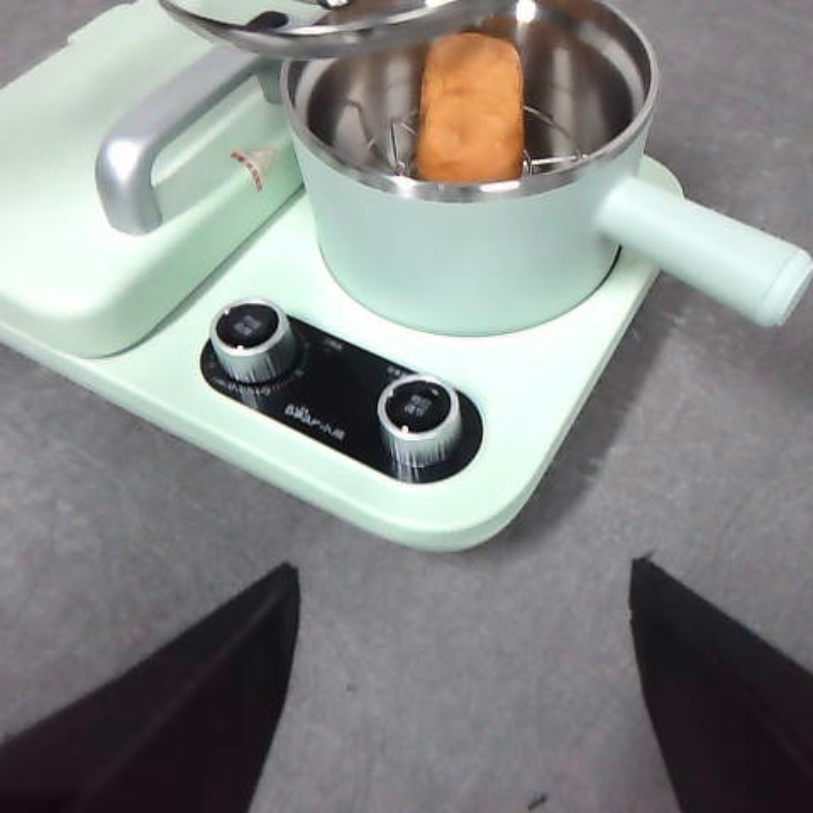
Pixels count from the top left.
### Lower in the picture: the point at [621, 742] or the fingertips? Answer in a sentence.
The point at [621, 742] is lower in the picture.

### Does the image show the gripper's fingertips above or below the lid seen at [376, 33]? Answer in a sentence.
The gripper's fingertips appear below the lid seen at [376, 33] in the image.

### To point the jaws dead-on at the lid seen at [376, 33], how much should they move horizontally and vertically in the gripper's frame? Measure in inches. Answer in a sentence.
The alignment correction needed for the lid seen at [376, 33] in the end effector's frame is 1.3 inches to the left and 3.9 inches up.

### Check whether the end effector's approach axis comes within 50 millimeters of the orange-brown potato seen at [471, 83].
nope

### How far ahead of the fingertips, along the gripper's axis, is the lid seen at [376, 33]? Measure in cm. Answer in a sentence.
The axial distance from the jaws to the lid seen at [376, 33] is 21.7 centimeters.

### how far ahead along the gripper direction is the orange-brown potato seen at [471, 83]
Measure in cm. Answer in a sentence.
The along-axis distance from the fingertips to the orange-brown potato seen at [471, 83] works out to 24.5 centimeters.

